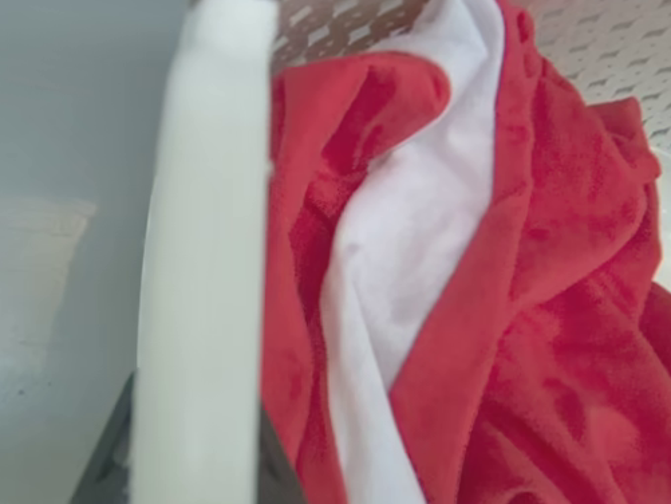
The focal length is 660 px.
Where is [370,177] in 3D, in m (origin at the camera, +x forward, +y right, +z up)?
(0.152, 0.007, 0.016)

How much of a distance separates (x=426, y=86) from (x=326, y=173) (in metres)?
0.03

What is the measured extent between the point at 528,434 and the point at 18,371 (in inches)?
6.26

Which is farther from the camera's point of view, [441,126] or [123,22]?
[123,22]

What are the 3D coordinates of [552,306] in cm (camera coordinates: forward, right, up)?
(17.6, 5.2, -1.4)

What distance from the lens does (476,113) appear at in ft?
0.54

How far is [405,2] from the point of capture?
165 millimetres

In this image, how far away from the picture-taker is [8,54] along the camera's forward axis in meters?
0.22

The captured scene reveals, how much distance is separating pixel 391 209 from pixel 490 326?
32mm

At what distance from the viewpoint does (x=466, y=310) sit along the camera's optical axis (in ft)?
0.49

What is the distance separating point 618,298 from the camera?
18.6 centimetres

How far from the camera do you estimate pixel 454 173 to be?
162 mm

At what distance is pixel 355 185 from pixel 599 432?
8.0 cm

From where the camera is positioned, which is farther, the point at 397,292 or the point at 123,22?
the point at 123,22

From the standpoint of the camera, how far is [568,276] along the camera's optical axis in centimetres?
17.2

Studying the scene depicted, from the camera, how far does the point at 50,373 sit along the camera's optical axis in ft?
0.69

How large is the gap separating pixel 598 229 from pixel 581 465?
5.9 cm

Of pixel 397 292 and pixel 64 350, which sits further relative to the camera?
pixel 64 350

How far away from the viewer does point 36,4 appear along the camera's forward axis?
225mm

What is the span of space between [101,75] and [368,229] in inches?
5.32

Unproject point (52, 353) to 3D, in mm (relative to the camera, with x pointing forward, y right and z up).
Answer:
(210, -95, -33)
